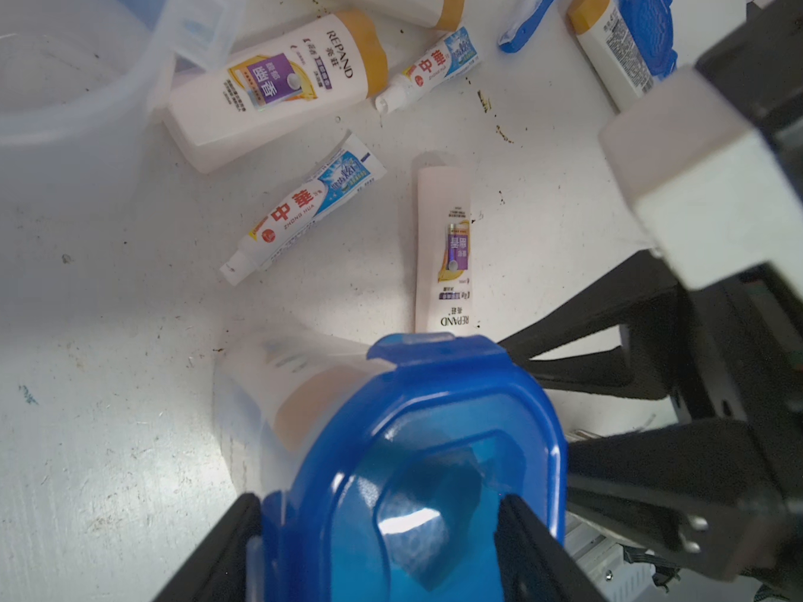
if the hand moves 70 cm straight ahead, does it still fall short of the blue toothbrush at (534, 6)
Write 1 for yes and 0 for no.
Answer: 0
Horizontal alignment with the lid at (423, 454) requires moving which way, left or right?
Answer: Right.
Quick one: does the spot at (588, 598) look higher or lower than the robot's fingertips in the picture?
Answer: Lower.
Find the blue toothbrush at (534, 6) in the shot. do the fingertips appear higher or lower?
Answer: Lower.
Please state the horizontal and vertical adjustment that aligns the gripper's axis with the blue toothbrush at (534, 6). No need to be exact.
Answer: 13 cm to the right, 12 cm up.
